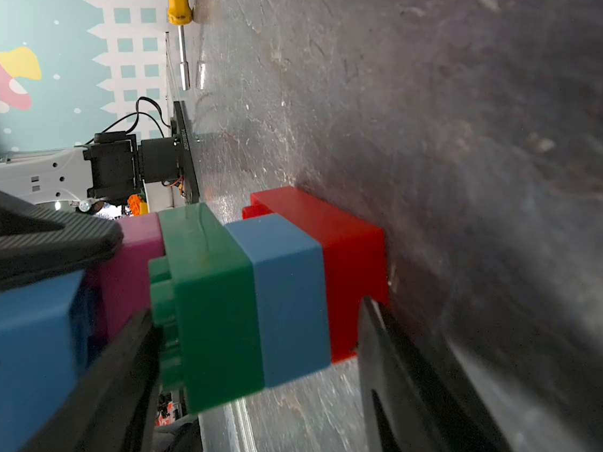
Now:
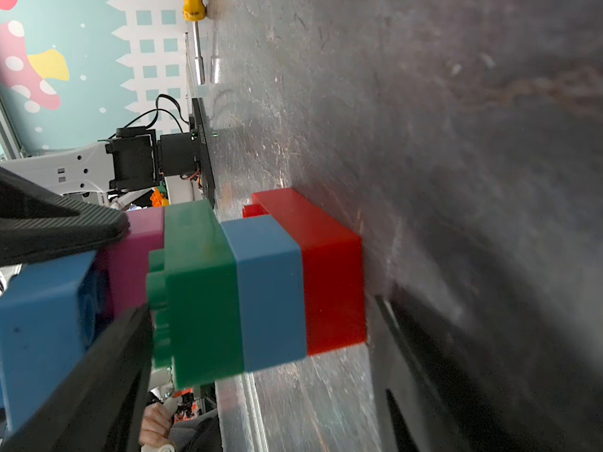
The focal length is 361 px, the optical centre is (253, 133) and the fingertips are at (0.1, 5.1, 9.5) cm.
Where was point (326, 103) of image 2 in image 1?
[350, 143]
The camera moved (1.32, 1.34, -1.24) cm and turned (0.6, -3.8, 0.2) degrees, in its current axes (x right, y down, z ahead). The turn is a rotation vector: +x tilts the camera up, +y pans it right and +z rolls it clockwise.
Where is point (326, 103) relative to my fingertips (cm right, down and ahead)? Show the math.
Same point in image 1: (350, 143)
Lens distortion: small
With the camera's turn undone = (350, 143) rotated by (-0.6, 3.8, -0.2) degrees = (376, 147)
Parallax in x = 376 - 326 = 50 px
Pixels from centre = 376 - 253 = 123 px
Depth = (focal length * move right - pixels from centre * move ahead) / parallax = (361 * 1.32 - 123 * (-1.24)) / 50 = (476.52 - (-152.52)) / 50 = 629.04 / 50 = 12.6 cm
Right of the camera ≈ 2.5 cm
Down from the camera ≈ -0.9 cm
Offset = (right, down, depth) - fingertips = (2.5, -0.9, 12.6) - (0.1, 5.1, 9.5) = (2.4, -6.0, 3.1) cm
Would closing now pinch that exact spot? no
